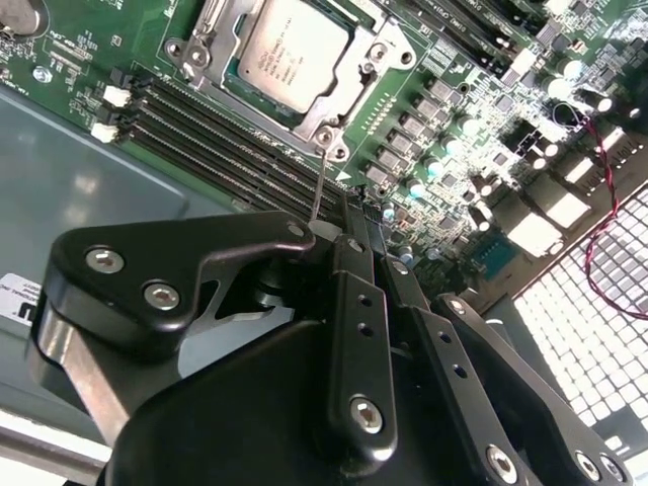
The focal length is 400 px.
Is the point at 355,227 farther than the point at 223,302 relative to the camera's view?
Yes

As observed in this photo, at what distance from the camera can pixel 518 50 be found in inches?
6.66

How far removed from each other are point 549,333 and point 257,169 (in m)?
0.167

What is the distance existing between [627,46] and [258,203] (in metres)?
0.195

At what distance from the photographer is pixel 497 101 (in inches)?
7.73

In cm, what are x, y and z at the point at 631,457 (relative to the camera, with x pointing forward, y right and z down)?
(13.5, 10.4, 7.3)

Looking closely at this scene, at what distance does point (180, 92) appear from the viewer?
0.198 metres

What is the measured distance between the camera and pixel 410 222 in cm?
23.3

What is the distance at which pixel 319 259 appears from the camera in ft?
0.381

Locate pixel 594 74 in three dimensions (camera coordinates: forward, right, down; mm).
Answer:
(189, 130, -79)

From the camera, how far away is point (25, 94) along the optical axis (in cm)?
20.3

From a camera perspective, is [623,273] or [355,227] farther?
[623,273]

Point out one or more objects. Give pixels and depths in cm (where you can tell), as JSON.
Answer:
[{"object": "thin wire locking lever", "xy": [319, 182]}, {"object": "silver cpu cover", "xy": [349, 97], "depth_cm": 19.2}]

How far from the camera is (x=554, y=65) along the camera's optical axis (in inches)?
7.35

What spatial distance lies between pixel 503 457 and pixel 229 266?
66mm

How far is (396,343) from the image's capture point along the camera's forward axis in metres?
0.099

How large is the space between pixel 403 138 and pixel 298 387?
0.157 metres

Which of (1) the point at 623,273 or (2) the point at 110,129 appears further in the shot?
(2) the point at 110,129
